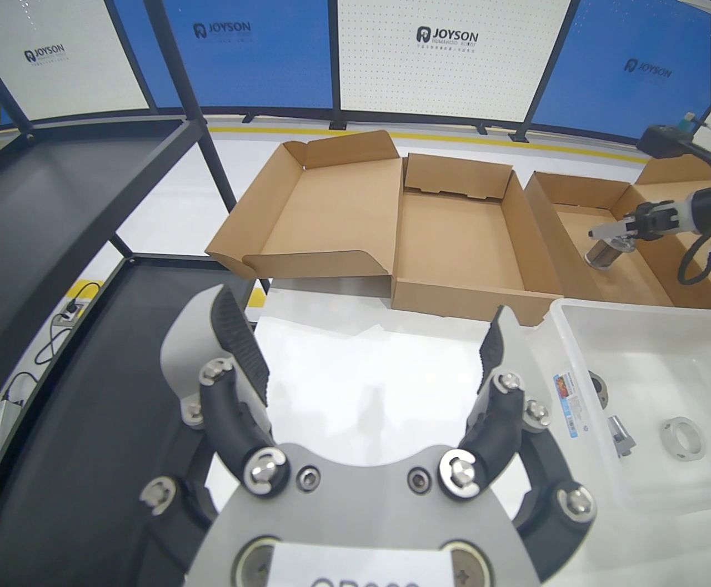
Give the depth of the spot at (551, 233) relative to the camera. Use cm. 42.3
How much more remote from the camera is the spot at (614, 159) than the spot at (557, 205) (cm)? 125.4
depth from camera for the spot at (331, 8)
Use cm. 148.3
I need to know which is nearer the camera, the spot at (140, 215) or the spot at (71, 140). spot at (71, 140)
Next, the distance between the spot at (557, 205) and the spot at (140, 215). Use cm. 191.0
